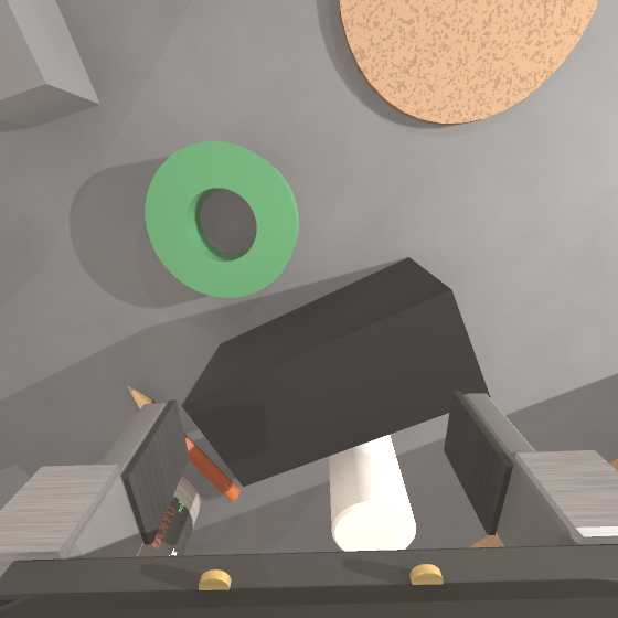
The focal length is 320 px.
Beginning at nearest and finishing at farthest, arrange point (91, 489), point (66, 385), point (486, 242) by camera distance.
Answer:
1. point (91, 489)
2. point (486, 242)
3. point (66, 385)

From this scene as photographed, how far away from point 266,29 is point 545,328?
0.20 metres

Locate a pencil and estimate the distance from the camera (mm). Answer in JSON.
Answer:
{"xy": [199, 458], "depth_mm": 206}

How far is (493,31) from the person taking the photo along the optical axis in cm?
12.7

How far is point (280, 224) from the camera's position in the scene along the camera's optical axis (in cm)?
14.1

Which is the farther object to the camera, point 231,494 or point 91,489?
point 231,494

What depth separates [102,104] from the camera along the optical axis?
143mm

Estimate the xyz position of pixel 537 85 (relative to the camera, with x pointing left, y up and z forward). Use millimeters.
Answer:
(-95, 93, 133)

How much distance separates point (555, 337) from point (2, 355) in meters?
0.32

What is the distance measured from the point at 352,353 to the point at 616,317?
6.25 inches

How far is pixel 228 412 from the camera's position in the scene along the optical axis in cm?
13.3

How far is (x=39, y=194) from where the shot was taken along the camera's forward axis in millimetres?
158

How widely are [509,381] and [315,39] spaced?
201 mm

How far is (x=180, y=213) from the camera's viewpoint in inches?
5.54

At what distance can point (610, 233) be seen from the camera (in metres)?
0.16

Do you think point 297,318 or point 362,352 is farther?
point 297,318

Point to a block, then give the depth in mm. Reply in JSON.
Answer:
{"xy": [336, 373], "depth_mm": 125}

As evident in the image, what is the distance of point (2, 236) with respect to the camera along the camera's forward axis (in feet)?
0.54

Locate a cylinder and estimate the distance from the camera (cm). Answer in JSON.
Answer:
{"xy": [370, 499], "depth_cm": 12.5}

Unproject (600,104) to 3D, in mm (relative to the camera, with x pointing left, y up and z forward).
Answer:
(-126, 89, 138)
